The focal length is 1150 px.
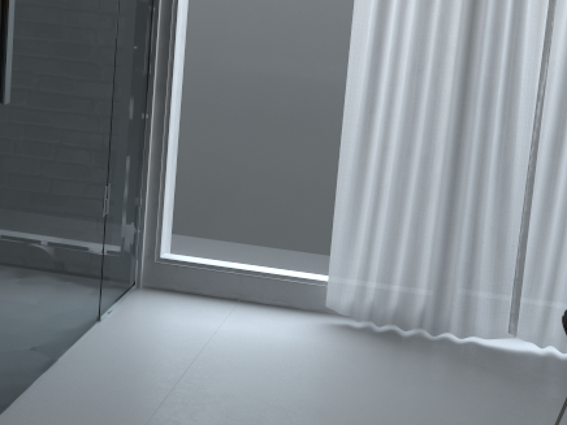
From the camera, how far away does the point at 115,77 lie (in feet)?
11.5

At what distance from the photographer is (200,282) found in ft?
13.1

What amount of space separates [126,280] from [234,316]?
389 millimetres

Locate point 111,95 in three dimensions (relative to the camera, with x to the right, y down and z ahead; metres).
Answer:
(-0.52, -0.35, 3.49)

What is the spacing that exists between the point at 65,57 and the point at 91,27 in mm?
190

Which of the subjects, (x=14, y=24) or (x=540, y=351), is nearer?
(x=14, y=24)

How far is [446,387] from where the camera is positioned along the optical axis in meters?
3.41

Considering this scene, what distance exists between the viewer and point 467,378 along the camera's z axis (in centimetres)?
348

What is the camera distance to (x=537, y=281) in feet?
12.0

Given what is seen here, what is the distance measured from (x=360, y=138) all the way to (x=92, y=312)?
3.25ft

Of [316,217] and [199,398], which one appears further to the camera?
[316,217]

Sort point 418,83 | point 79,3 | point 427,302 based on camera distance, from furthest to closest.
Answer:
point 427,302 → point 418,83 → point 79,3

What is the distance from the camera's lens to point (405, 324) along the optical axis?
3771 millimetres

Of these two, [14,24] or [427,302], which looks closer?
[14,24]

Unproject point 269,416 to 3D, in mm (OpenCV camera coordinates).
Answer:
(-33, 541, 3147)

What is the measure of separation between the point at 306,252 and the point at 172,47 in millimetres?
826

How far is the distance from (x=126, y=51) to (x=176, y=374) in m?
0.99

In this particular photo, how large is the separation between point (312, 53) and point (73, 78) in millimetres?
907

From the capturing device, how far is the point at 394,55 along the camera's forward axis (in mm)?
3566

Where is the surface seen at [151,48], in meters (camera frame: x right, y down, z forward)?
(-0.43, -0.54, 3.78)

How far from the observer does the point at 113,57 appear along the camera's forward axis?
3.46 metres

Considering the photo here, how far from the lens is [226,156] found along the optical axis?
12.8ft

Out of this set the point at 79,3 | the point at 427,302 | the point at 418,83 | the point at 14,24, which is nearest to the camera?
the point at 14,24
